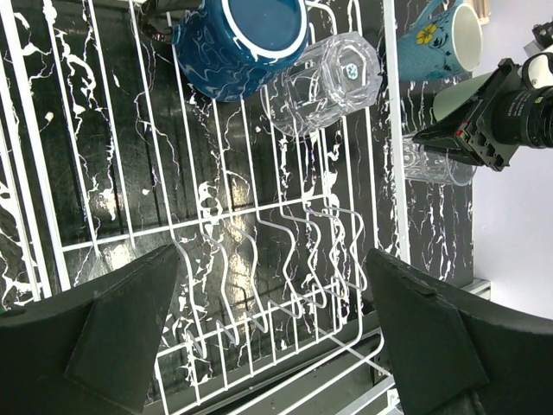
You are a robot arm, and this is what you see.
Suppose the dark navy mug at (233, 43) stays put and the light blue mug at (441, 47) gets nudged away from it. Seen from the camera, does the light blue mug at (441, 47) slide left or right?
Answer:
right
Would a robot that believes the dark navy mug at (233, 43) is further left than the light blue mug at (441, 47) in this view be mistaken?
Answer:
no
